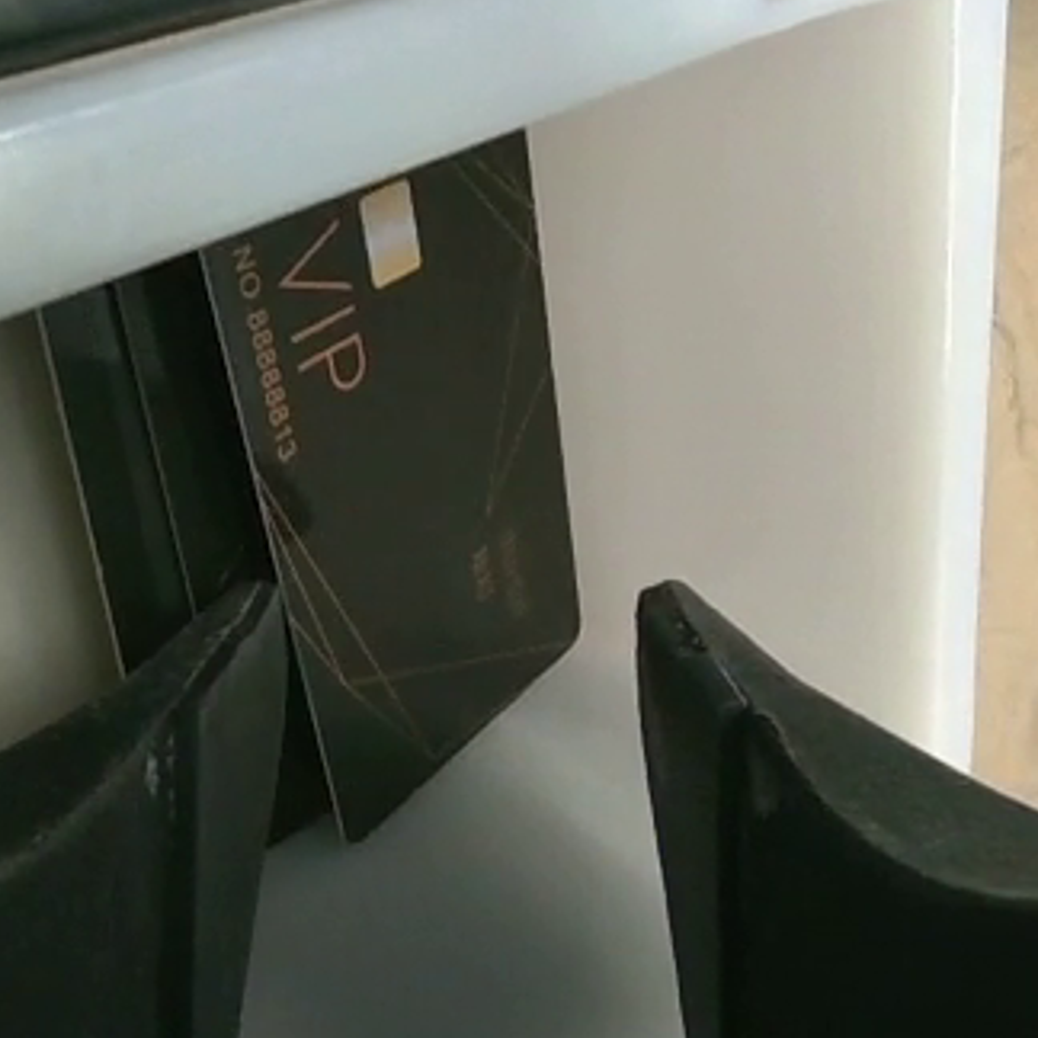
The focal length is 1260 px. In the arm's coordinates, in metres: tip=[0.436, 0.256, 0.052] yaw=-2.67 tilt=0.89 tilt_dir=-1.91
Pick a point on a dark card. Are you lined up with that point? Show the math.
Dark card: pixel (379, 312)
Where the gripper would land, going straight down: (389, 572)
Error right in the image ≈ -0.001 m
Error up in the image ≈ 0.033 m
Image right, in the arm's axes = (cos(yaw), sin(yaw)) = (cos(-2.67), sin(-2.67)) = (-0.891, -0.454)
Image up, in the arm's axes = (-sin(yaw), cos(yaw)) = (0.454, -0.891)
Move = error right · image right + error up · image up = -0.001 · (-0.891, -0.454) + 0.033 · (0.454, -0.891) = (0.016, -0.029) m
Goal = tip + move = (0.436, 0.256) + (0.016, -0.029) = (0.452, 0.227) m
Length of the move = √(0.016² + (-0.029)²) = 0.033 m
Lined up (within 0.02 m)? 0.033 ≥ 0.02, so no
